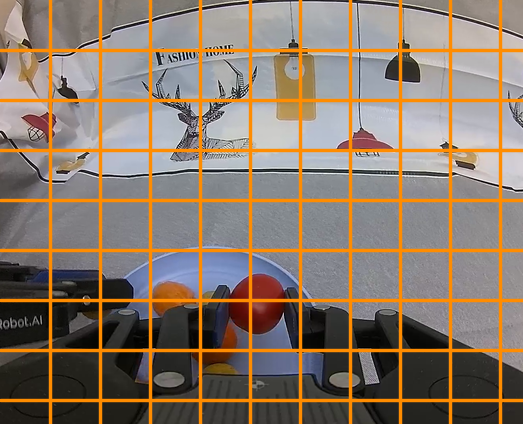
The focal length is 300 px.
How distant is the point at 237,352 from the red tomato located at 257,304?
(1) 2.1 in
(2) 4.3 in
(2)
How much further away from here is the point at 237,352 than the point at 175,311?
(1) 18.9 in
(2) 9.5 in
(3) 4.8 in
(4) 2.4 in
(3)
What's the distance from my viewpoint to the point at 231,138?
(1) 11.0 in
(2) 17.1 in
(2)
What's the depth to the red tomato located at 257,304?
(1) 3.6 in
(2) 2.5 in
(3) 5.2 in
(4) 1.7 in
(3)
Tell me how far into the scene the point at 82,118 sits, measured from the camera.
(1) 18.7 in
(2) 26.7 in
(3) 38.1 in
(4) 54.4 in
(1)
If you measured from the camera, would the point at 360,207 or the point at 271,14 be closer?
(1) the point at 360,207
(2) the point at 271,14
(1)
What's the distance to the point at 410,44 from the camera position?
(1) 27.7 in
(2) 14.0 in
(2)
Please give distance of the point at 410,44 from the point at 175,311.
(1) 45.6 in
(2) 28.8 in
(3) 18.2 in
(3)
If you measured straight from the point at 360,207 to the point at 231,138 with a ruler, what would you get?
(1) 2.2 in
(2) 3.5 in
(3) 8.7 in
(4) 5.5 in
(3)
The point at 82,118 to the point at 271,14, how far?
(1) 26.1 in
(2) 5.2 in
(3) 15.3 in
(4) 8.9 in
(3)
